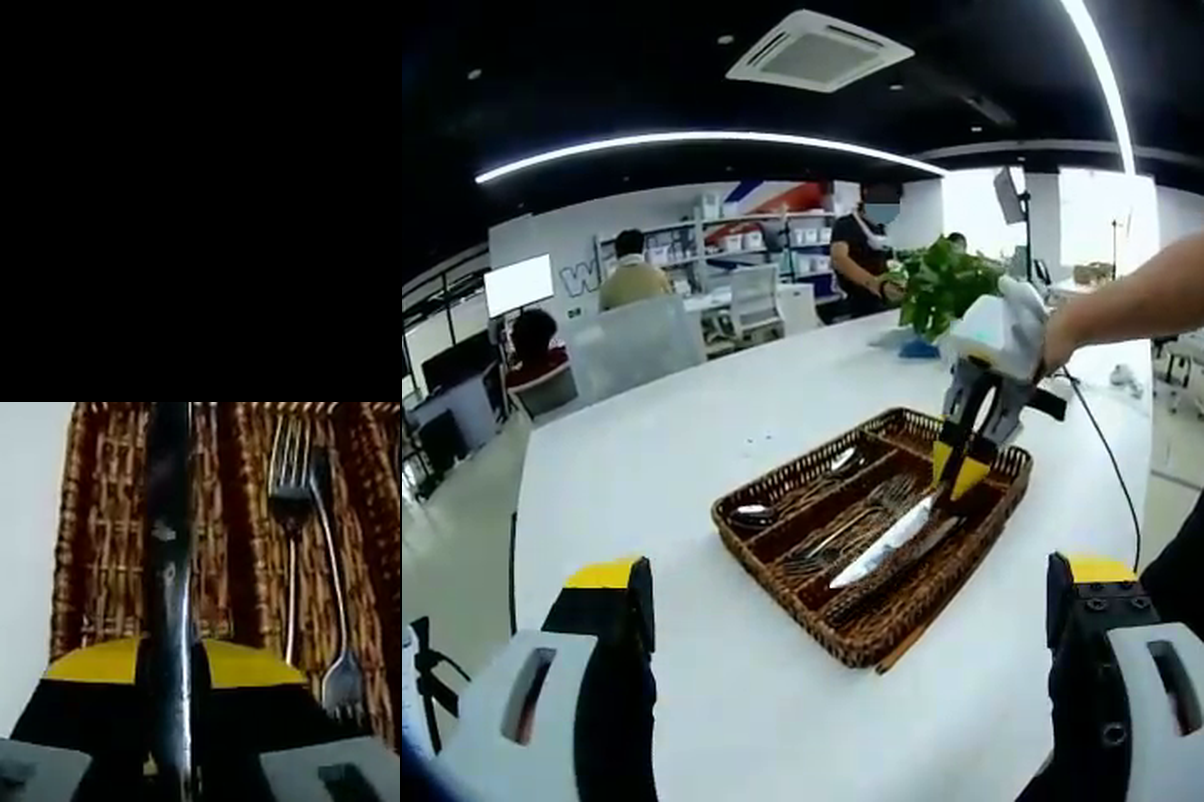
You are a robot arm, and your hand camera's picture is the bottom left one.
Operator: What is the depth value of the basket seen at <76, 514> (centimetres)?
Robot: approximately 18.1 centimetres
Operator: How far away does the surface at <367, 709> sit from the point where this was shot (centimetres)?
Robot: approximately 21.4 centimetres
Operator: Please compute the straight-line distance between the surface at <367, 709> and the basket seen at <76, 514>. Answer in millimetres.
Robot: approximately 180 millimetres
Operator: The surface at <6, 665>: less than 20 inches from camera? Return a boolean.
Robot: true
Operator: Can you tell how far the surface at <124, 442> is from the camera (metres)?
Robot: approximately 0.240 metres
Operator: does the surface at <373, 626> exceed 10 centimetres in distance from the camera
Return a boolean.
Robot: true
